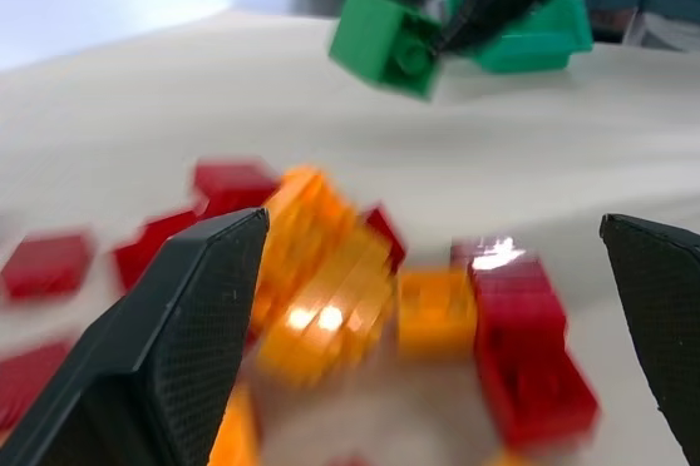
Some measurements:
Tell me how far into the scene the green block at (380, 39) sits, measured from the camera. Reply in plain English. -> Its depth is about 203 mm.
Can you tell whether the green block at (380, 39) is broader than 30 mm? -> yes
